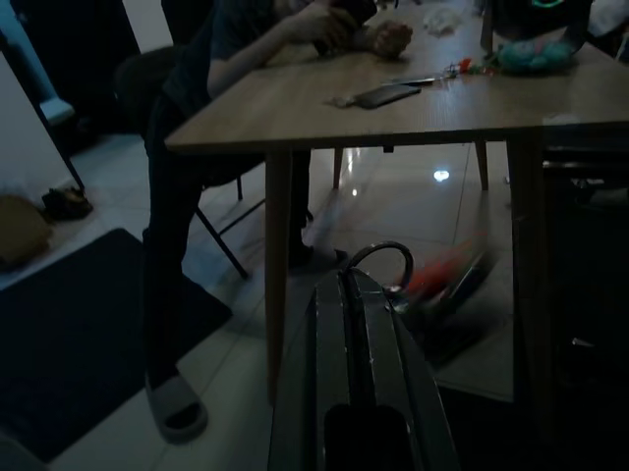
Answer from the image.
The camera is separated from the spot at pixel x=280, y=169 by 0.67 m.
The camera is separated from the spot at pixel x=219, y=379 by 1.09 m.
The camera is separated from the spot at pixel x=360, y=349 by 0.07 m.
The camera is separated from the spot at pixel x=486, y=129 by 0.44 m.
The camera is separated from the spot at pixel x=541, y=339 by 0.68 m.
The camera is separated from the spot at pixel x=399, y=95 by 0.57 m.
